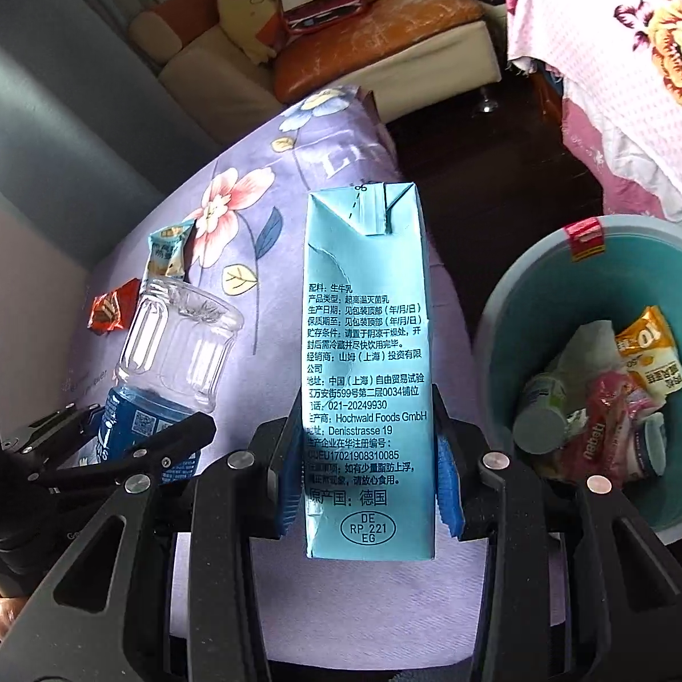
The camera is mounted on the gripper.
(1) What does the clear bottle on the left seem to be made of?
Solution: plastic
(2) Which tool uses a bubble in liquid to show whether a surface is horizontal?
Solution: a spirit level
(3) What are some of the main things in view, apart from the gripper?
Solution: carton, bottle, wrappers, bin, sofa
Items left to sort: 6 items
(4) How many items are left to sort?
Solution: 6 items
(5) How wide should I open the fingers to get around the milk carton near (366, 362) in cm? Answer in JSON.
Solution: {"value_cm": 3.7}
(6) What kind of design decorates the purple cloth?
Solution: flowers and leaves
(7) Not the pixel distance, the real one: how far is the milk carton near (366, 362) from the sofa near (375, 20) in cm? Answer in JSON.
Solution: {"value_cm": 108.9}
